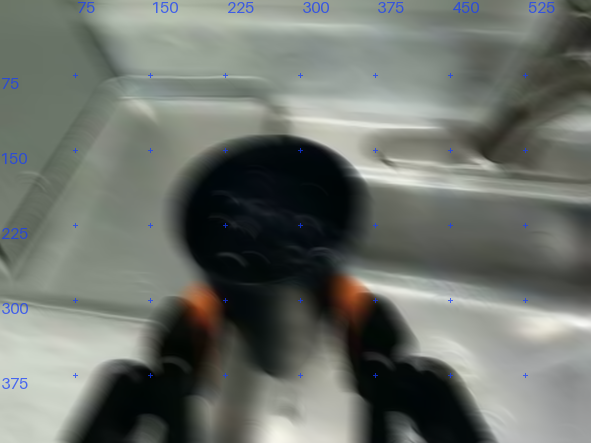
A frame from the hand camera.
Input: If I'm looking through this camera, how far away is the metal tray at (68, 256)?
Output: 0.304 m
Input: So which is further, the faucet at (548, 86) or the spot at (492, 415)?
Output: the spot at (492, 415)
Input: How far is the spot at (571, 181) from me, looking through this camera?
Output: 0.336 m
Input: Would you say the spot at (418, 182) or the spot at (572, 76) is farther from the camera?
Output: the spot at (418, 182)
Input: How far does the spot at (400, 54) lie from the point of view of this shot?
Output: 0.360 m
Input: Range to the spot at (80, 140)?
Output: 0.355 m
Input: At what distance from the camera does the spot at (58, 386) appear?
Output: 0.243 m
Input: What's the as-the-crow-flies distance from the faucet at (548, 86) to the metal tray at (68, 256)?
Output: 0.465 m
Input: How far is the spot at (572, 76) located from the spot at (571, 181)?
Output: 0.157 m
